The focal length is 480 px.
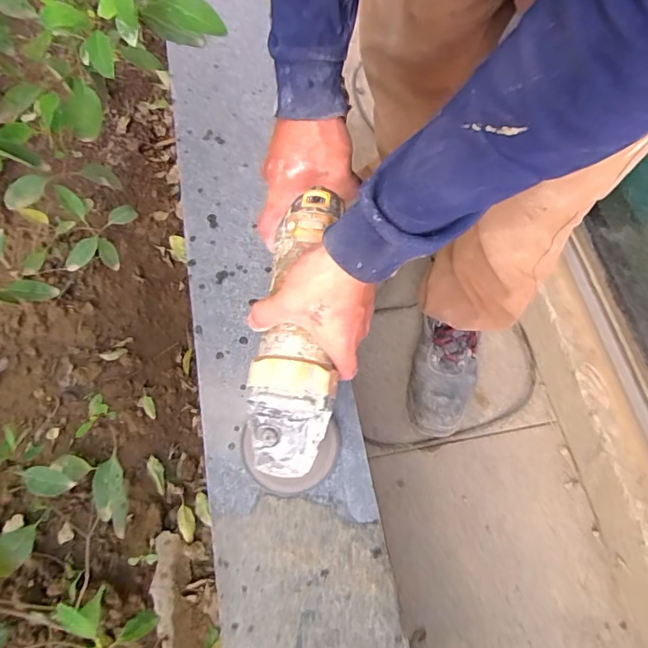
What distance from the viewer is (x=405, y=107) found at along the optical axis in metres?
0.649

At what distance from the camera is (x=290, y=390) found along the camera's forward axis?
0.370 meters

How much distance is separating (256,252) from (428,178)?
0.271 metres

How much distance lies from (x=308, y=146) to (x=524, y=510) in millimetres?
695

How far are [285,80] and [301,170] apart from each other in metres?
0.068

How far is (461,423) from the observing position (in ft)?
2.780

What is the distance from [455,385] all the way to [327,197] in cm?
50.5

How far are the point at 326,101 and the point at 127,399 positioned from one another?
0.405m

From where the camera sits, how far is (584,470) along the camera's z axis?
2.601 ft

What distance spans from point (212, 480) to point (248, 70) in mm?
543

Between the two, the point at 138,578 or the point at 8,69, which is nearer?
the point at 8,69

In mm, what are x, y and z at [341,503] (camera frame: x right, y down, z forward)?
(16, 164, 436)

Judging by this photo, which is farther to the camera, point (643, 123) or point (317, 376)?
point (317, 376)

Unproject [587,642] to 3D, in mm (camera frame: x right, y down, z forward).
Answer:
(393, 475, 710)

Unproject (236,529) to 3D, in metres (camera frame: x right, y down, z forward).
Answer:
(-0.078, 0.184, 0.426)

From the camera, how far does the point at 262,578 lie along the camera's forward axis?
16.18 inches

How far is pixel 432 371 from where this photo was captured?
2.706 ft

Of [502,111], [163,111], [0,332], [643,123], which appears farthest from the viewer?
[163,111]

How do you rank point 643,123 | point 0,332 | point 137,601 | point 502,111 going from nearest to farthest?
point 643,123 < point 502,111 < point 137,601 < point 0,332

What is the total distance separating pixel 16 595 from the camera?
448 millimetres

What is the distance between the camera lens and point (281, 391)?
37.1 cm

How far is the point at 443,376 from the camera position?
2.680 feet

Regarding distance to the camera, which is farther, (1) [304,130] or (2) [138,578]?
(2) [138,578]
